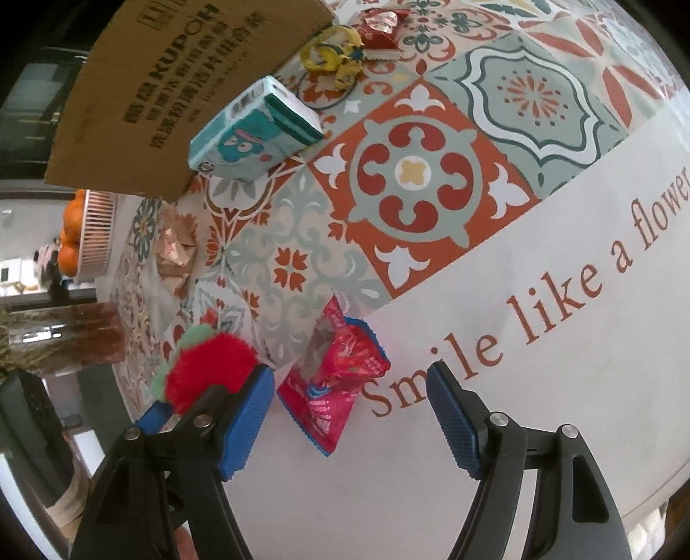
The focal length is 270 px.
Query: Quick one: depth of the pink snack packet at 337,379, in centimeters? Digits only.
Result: 12.4
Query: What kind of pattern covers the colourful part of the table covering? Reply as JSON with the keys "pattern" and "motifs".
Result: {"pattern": "patchwork of decorative tiles", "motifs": ["flowers", "scrolls"]}
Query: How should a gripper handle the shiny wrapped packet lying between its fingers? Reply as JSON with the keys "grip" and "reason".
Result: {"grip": "gentle", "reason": "the thin wrapper could tear or its contents could be crushed"}
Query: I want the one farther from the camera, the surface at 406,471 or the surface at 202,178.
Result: surface at 202,178
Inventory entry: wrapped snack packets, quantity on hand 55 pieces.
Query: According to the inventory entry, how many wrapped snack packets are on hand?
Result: There are 55 pieces on hand.
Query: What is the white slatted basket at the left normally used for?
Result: Holding fruit or small items
